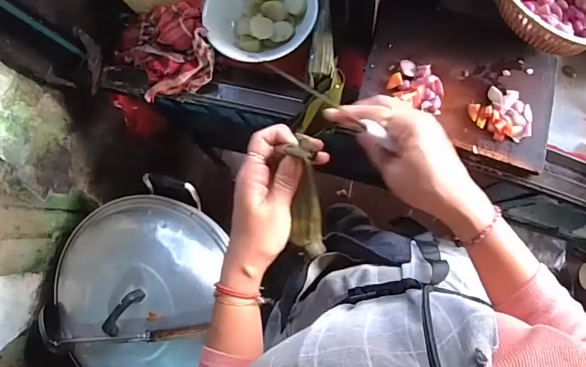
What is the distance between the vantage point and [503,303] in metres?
0.332

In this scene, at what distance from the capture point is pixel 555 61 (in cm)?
52.0

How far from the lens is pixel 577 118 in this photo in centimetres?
54.4

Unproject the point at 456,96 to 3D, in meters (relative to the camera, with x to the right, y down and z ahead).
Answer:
(0.209, -0.115, 0.528)

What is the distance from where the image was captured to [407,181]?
1.162 ft

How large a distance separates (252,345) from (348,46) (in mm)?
417

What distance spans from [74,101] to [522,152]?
69.1 centimetres

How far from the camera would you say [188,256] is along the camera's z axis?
2.086 feet

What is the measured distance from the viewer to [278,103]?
596 millimetres

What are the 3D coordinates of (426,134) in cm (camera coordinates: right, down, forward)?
(11.4, -4.3, 35.9)

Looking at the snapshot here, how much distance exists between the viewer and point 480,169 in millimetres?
548

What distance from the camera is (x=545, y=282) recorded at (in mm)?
320

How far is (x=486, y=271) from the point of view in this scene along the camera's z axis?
0.340 metres

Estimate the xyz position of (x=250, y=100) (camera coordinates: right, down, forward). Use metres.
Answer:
(-0.059, -0.116, 0.598)
